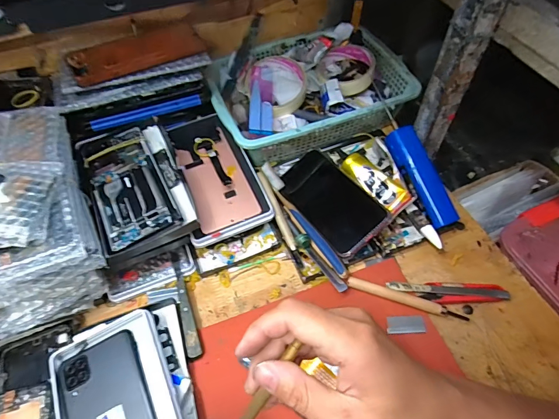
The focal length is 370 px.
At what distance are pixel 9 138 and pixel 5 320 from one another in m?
0.174

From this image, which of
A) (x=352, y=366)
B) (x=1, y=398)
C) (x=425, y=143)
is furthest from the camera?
(x=425, y=143)

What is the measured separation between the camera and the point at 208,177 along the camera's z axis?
0.451 m

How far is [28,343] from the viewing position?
0.389 meters

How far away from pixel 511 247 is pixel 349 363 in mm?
373

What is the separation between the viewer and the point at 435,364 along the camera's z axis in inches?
14.50

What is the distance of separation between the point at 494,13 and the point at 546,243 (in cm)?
30.8

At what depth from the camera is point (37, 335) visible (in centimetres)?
39.4

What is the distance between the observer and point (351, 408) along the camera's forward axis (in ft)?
0.697

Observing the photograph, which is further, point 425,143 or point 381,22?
point 381,22

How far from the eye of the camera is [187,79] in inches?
17.81

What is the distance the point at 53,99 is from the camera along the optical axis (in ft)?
1.410

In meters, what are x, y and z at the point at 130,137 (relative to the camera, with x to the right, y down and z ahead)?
(-0.185, -0.089, 0.454)

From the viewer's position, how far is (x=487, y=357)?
1.214ft

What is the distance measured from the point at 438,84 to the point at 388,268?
0.691 ft

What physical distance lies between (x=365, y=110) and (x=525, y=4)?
19.7 centimetres

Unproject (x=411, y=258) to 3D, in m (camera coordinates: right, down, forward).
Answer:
(0.157, 0.059, 0.434)

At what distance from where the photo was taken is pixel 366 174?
485 mm

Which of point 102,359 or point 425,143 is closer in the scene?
point 102,359

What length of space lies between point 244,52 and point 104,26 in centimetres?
18.0

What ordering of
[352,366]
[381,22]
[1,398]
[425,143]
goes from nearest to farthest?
1. [352,366]
2. [1,398]
3. [425,143]
4. [381,22]

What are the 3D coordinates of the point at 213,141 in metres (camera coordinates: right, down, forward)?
(-0.087, -0.090, 0.481)

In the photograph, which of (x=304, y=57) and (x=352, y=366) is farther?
(x=304, y=57)
